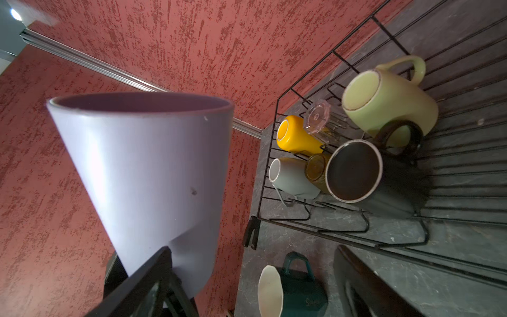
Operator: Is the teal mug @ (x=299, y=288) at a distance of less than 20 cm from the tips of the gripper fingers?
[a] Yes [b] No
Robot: [b]
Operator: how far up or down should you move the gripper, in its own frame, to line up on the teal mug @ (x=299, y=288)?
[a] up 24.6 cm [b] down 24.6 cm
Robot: [b]
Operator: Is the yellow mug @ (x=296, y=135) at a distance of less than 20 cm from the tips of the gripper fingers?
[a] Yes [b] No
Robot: [b]
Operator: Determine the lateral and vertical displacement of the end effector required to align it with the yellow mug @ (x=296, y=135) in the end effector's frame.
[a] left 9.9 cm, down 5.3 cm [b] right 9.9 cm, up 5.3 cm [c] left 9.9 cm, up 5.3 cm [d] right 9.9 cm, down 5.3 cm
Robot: [d]
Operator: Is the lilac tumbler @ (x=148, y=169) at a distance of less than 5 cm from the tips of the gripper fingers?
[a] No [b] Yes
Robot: [a]
